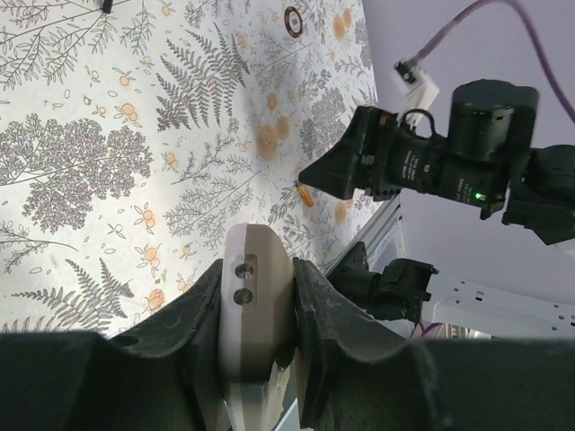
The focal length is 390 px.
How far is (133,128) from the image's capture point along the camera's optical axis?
340 mm

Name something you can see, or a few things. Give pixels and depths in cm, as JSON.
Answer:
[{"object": "remote control", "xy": [253, 306], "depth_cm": 10.1}]

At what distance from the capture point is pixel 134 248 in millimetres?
343

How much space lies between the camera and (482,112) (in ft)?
1.089

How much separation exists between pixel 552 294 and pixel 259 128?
707 mm

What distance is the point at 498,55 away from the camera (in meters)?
0.661

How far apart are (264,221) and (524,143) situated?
289mm

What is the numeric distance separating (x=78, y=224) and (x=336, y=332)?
28.5cm

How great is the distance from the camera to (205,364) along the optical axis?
0.076 metres

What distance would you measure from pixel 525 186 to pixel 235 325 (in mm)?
348

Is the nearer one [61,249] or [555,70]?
[61,249]

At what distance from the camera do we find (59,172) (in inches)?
11.38

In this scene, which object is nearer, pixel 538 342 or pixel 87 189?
pixel 538 342

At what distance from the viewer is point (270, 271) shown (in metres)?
0.107

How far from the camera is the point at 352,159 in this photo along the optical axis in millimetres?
414

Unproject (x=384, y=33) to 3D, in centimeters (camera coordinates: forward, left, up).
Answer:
(73.8, -18.2, 34.4)

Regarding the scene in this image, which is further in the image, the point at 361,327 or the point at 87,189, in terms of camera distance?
the point at 87,189

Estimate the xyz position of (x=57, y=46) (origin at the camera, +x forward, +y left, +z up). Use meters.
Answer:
(0.285, 0.175, 0.129)
